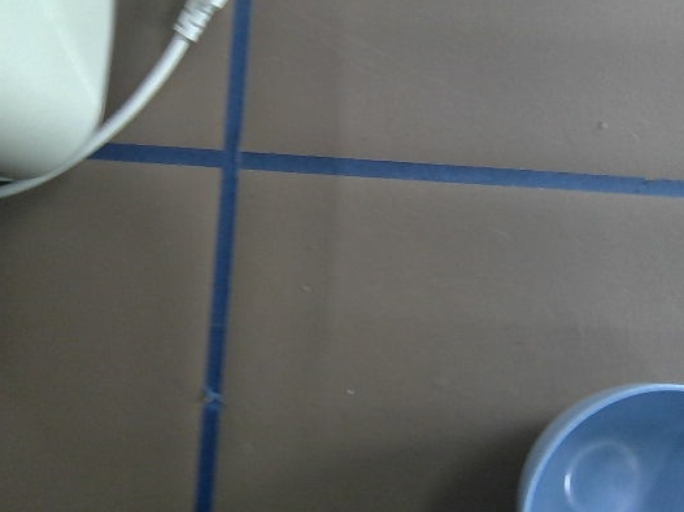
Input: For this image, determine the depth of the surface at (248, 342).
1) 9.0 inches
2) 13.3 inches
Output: 2
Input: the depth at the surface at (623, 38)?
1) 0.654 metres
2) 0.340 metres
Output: 2
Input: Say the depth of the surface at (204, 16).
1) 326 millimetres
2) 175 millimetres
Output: 1
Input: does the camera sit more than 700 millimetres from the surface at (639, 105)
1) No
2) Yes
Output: 1
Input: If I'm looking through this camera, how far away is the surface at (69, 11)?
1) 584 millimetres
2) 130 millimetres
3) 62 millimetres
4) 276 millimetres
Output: 4
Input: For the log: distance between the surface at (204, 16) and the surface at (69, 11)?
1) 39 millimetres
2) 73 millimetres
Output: 2
